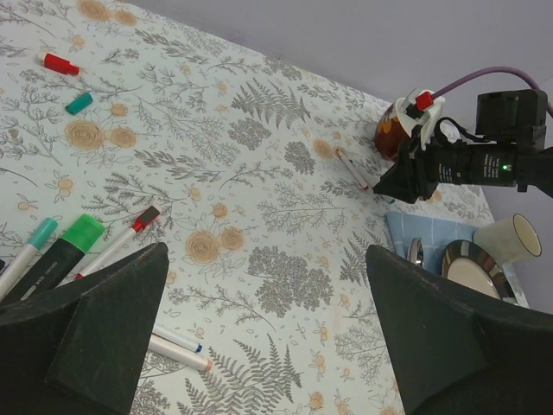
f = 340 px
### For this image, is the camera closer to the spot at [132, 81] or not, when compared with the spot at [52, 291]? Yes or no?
No.

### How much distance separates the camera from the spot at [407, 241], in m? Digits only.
0.575

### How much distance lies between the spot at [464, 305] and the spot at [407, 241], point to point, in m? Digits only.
0.529

